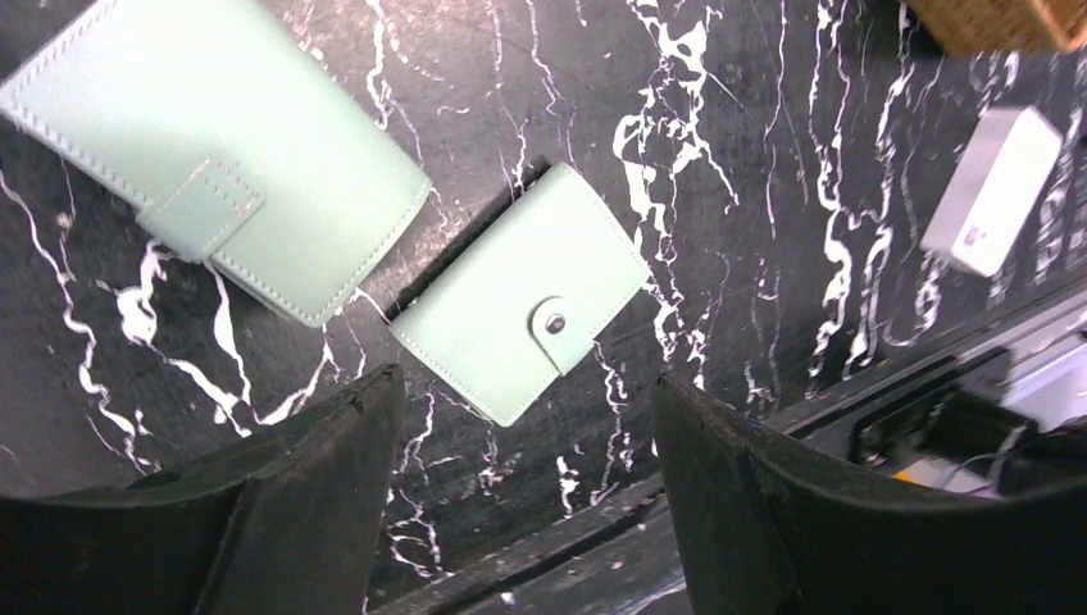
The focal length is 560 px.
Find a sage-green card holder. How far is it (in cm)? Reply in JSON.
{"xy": [174, 95], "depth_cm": 15.9}
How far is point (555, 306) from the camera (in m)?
0.250
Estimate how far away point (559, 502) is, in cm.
31.9
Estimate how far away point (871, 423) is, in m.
0.435
